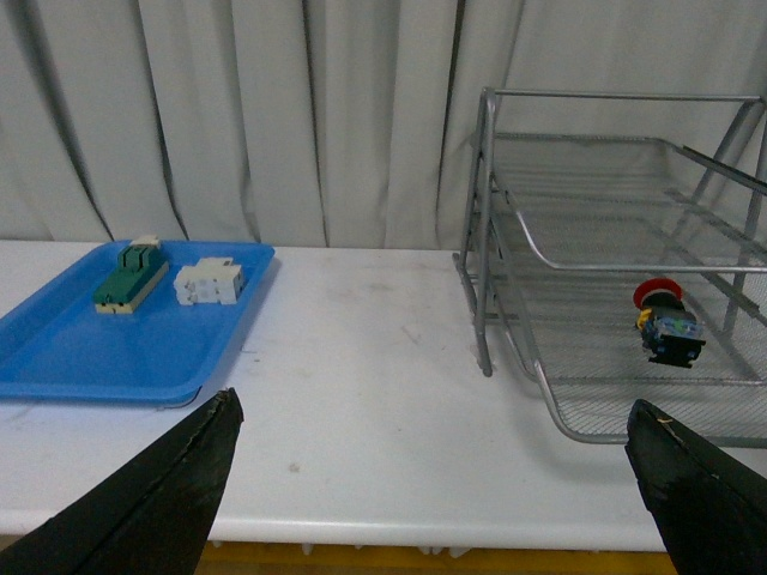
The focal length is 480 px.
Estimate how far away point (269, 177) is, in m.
0.676
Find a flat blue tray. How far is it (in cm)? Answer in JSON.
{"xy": [72, 361], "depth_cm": 51.0}
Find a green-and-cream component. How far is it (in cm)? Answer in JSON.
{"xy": [130, 279], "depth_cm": 60.5}
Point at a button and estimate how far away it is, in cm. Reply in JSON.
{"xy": [668, 321], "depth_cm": 36.7}
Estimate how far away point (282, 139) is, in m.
0.643
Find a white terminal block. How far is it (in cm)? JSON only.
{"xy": [210, 282], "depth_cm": 59.3}
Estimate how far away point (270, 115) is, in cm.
62.5
